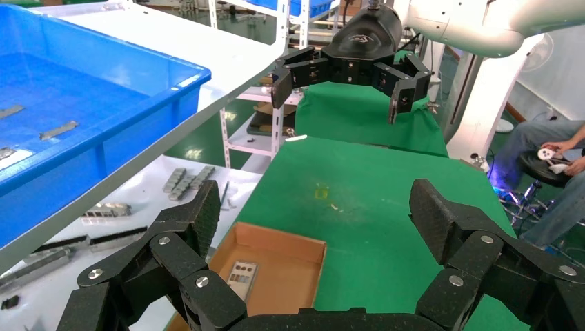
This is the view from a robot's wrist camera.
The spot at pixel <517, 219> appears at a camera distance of 2.008 meters.
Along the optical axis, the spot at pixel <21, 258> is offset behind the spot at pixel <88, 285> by 0.155 meters.
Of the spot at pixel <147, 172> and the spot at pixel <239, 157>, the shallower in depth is the spot at pixel <147, 172>.
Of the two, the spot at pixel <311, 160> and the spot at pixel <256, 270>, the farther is the spot at pixel <311, 160>.
